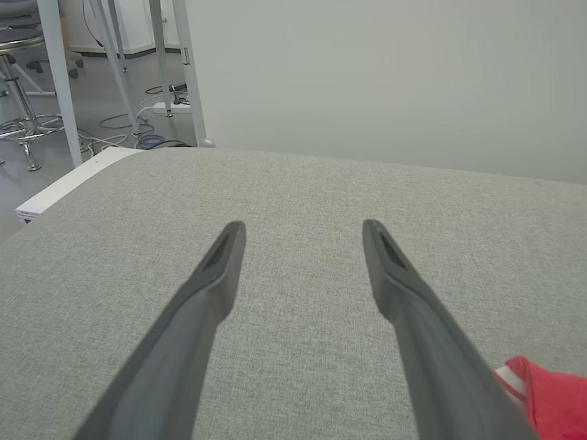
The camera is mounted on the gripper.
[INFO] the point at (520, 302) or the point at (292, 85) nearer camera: The point at (520, 302).
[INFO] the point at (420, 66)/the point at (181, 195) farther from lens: The point at (420, 66).
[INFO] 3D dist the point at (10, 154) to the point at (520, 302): 71.3 in.
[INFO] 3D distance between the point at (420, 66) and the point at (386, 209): 14.9 in.
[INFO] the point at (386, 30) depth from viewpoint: 20.7 in.
